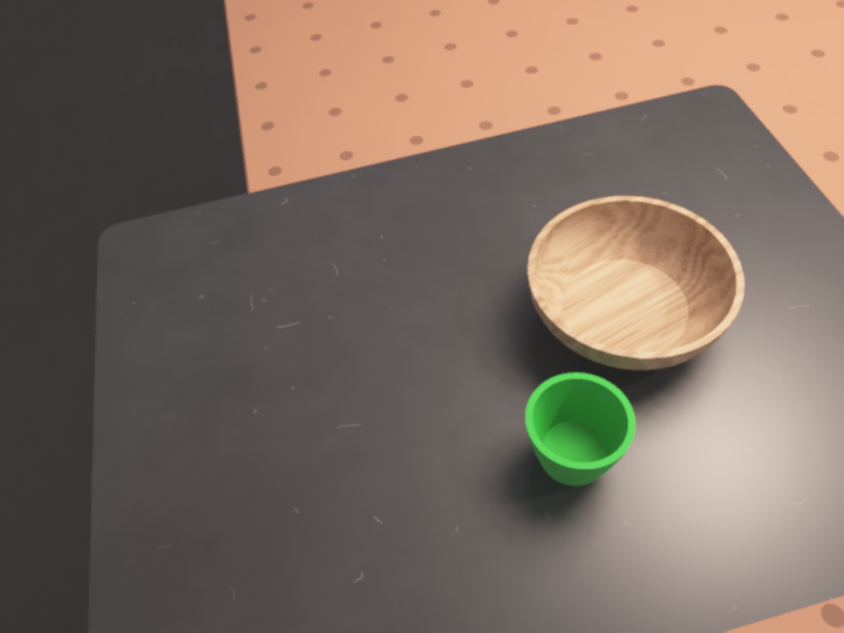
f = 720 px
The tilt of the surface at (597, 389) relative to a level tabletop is 81°.
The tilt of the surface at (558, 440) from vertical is 90°.
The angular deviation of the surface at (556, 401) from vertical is 12°.
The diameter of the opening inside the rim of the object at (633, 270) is 120 millimeters.
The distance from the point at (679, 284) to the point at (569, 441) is 139 millimeters.
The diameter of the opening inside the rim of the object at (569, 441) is 50 millimeters.
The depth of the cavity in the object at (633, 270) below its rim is 36 millimeters.
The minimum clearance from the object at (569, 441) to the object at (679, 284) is 17 millimeters.
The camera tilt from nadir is 37°.
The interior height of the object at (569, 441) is 36 millimeters.
